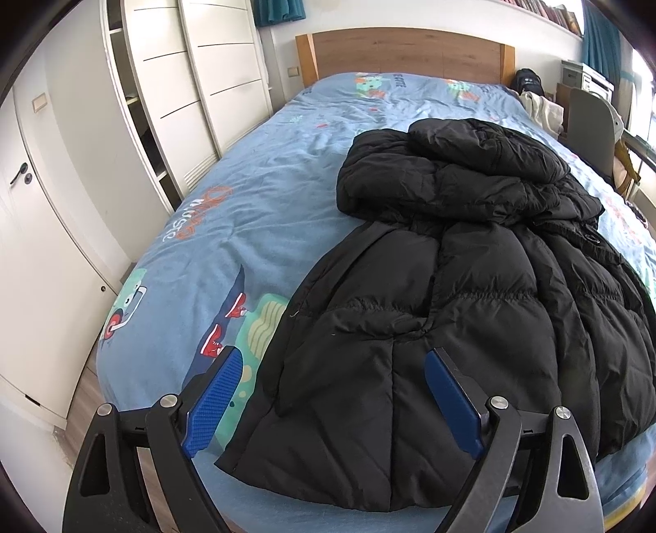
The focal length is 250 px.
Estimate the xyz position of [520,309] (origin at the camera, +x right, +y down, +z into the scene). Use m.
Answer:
(0.168, 0.027, 0.179)

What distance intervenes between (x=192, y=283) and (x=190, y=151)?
910 mm

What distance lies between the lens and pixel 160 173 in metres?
0.827

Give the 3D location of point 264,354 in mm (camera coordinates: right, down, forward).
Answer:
(-72, 78, 250)

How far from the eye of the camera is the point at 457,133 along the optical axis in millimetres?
322

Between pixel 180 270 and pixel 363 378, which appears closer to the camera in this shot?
pixel 363 378

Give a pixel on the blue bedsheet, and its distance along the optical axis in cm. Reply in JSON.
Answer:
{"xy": [230, 230], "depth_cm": 42.6}

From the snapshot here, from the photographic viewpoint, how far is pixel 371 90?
3.596ft

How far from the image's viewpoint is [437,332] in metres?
0.195

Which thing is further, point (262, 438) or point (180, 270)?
point (180, 270)

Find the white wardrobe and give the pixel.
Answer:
[197,81]

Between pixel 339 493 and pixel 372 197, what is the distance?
0.330 m

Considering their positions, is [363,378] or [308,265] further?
[308,265]

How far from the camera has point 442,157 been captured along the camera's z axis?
1.038ft

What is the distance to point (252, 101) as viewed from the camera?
1254 millimetres

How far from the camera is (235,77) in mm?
1020

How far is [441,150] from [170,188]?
104.1cm

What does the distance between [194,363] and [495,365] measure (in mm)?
317

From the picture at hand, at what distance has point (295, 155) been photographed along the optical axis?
0.588 metres

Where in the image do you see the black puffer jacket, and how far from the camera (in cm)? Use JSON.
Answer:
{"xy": [470, 288], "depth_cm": 20.7}
